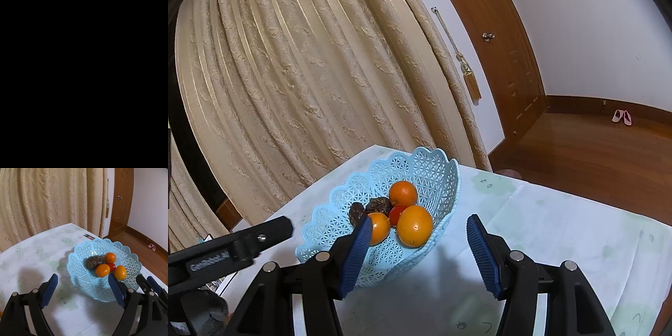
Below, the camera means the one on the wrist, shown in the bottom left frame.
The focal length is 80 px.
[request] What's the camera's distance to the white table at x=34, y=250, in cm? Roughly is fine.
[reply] 31 centimeters or so.
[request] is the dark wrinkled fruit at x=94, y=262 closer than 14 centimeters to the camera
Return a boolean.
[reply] false
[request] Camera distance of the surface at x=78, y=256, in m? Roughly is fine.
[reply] About 0.25 meters from the camera.
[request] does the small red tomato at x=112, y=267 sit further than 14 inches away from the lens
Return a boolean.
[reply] false
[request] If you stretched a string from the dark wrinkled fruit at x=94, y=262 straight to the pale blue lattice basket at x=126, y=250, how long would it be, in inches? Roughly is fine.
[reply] That's roughly 5 inches.
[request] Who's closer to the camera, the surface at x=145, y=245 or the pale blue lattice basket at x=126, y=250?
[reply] The pale blue lattice basket at x=126, y=250 is closest.
